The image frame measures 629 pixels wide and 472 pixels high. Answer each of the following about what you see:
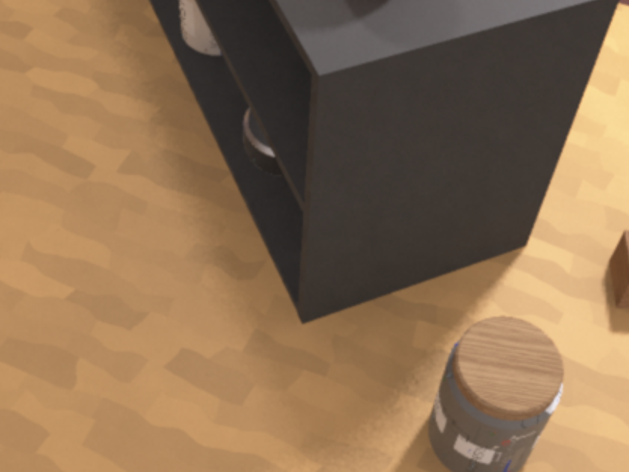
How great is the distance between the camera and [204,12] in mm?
853

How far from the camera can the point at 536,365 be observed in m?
0.707

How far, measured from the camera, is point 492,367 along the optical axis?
704 millimetres

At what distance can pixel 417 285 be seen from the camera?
0.889m

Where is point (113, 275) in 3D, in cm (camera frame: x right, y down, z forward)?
(-17.5, 3.4, 88.1)

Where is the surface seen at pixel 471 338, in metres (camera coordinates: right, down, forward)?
(0.112, 0.073, 0.717)

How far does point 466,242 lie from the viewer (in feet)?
2.836

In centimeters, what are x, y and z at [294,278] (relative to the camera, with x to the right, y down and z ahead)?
(-1.7, 3.7, 87.5)

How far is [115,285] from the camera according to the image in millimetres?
875

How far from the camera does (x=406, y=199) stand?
0.769 meters

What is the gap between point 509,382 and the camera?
0.698m

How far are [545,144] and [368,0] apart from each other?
8.41 inches

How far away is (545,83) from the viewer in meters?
0.720
